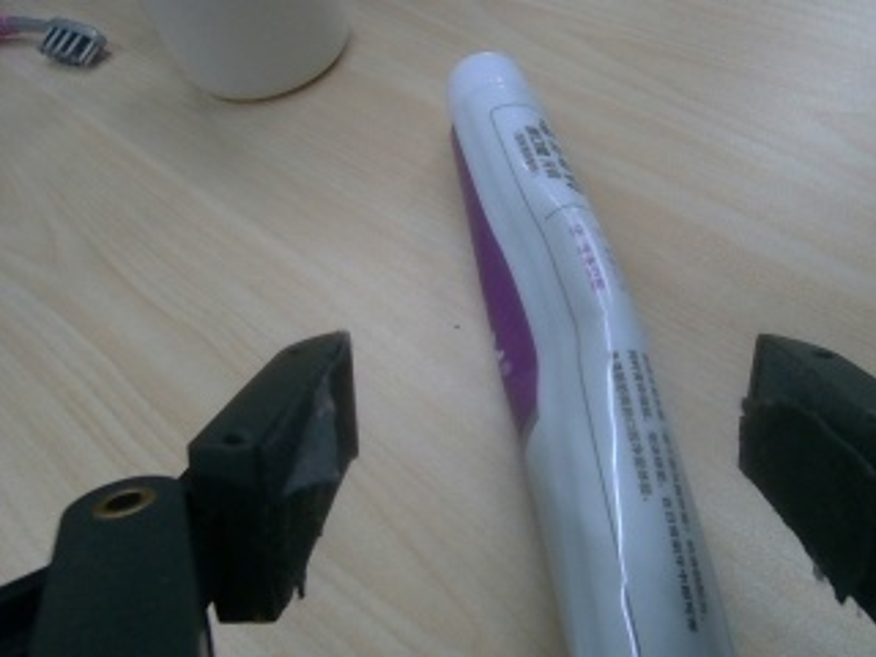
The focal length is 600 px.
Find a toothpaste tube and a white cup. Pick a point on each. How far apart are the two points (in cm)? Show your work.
Toothpaste tube: pixel (633, 581), depth ≈ 10.0 cm
White cup: pixel (250, 47), depth ≈ 21.6 cm
Difference across the image ≈ 18.3 cm
Depth difference = 21.6 - 10.0 = 11.6 cm
Total distance = sqrt(difference across the image^2 + depth difference^2) = sqrt(18.3^2 + 11.6^2) = 21.7 cm
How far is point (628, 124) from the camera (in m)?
0.205
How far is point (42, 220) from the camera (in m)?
0.214
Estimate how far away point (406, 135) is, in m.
0.214
